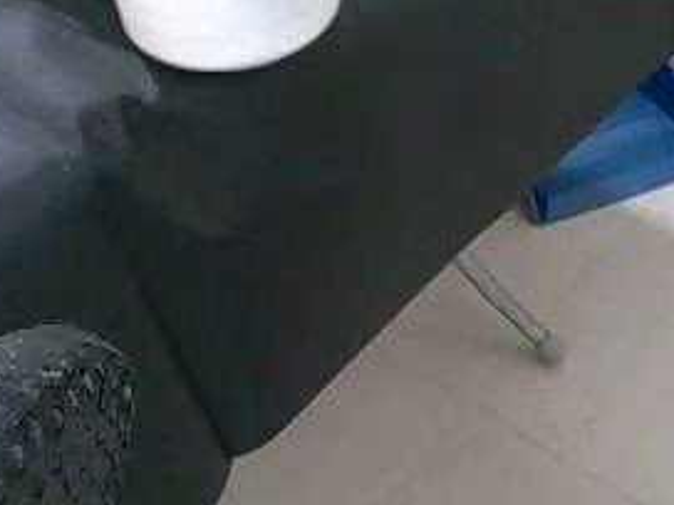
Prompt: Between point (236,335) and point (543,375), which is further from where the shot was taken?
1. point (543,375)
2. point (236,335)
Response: 1

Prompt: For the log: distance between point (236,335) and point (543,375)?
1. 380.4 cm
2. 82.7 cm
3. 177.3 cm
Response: 2

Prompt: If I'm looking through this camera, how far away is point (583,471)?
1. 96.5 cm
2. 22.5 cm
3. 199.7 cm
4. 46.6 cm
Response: 1

